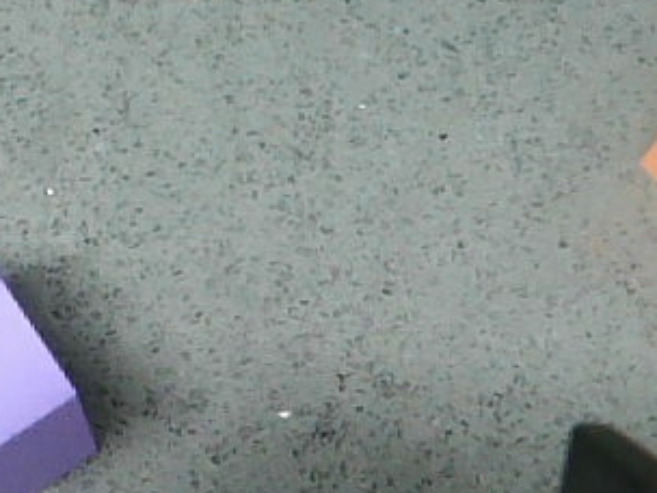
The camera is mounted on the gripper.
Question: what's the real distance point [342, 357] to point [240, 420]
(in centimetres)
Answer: 3.4

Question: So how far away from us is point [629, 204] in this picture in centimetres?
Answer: 33.5

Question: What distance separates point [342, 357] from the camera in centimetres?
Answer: 30.5

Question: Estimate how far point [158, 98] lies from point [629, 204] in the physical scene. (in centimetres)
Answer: 14.7

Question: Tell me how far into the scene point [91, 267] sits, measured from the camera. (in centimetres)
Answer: 30.6

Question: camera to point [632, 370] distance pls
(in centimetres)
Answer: 31.4

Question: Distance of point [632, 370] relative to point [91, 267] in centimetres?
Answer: 15.6

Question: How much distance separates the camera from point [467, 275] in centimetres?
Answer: 32.0

